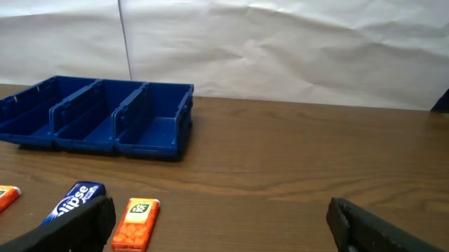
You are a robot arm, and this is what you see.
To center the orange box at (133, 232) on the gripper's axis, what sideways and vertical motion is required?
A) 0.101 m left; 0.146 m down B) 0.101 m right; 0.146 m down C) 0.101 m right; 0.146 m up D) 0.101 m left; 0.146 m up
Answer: A)
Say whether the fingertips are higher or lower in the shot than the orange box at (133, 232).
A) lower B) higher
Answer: B)
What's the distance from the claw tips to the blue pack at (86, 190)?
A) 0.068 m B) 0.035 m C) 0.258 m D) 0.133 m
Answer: C)
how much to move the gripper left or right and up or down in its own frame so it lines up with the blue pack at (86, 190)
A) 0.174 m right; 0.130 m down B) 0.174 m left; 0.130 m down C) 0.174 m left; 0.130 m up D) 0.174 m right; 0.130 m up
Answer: B)
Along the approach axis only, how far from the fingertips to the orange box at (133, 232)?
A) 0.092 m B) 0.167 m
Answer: A)
